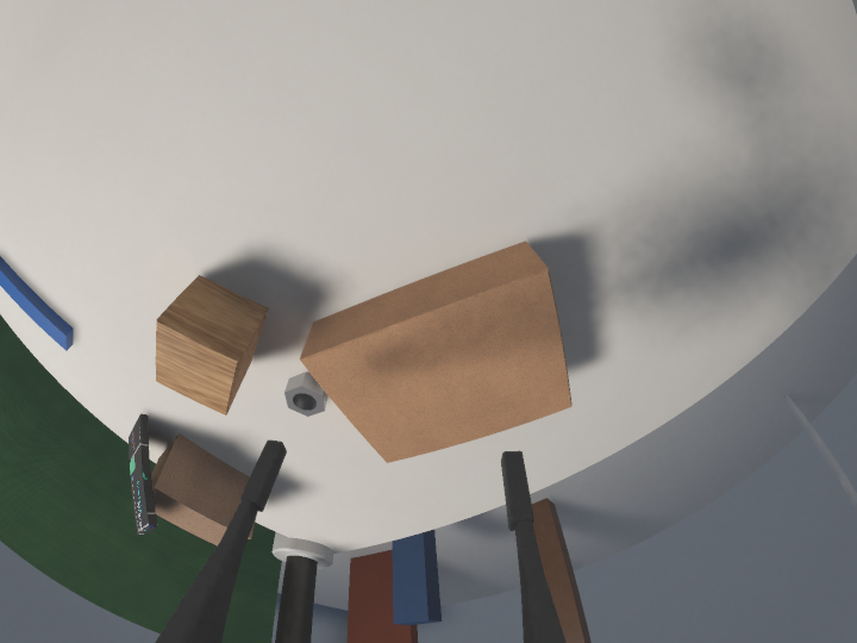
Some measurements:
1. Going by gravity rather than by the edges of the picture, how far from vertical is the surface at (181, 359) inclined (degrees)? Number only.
90
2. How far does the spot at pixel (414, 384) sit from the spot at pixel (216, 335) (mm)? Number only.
104
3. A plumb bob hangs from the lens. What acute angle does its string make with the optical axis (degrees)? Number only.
34
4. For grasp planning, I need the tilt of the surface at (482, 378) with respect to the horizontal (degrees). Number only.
0
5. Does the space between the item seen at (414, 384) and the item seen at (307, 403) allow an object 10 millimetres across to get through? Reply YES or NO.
YES
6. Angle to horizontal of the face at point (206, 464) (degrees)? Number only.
90
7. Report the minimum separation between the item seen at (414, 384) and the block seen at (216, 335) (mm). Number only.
28
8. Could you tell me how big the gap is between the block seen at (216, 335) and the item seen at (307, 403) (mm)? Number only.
28
